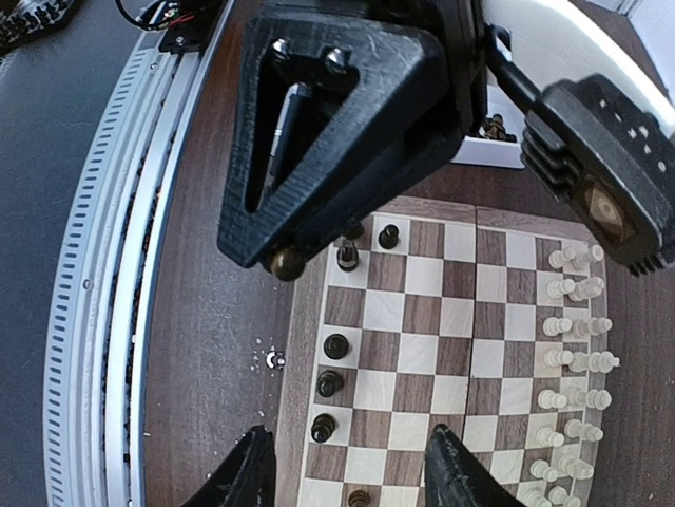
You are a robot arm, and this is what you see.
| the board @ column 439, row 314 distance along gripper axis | 0.165 meters. |
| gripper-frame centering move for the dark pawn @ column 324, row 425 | Left 0.015 meters, then down 0.122 meters. |
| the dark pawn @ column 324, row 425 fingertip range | 0.161 meters. |
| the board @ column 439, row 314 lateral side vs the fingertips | Right. |
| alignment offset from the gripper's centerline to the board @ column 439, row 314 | Right 0.073 meters, then down 0.066 meters. |
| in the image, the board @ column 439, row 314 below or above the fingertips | Above. |
